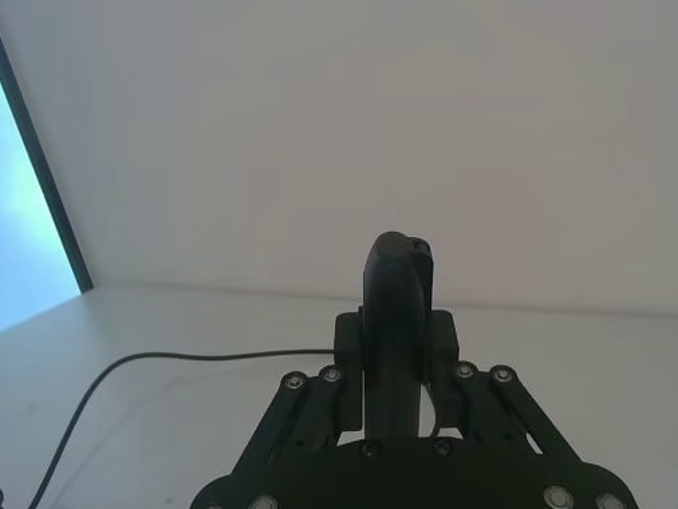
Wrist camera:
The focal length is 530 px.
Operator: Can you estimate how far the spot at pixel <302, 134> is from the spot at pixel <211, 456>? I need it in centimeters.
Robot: 34.7 cm
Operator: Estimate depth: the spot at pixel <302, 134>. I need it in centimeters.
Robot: 59.4 cm
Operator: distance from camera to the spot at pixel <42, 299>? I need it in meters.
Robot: 0.924 m
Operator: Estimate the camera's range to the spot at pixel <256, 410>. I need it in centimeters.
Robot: 44.4 cm
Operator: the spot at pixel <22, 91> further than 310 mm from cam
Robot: yes
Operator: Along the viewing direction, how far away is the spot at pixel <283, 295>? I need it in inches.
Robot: 25.6 in
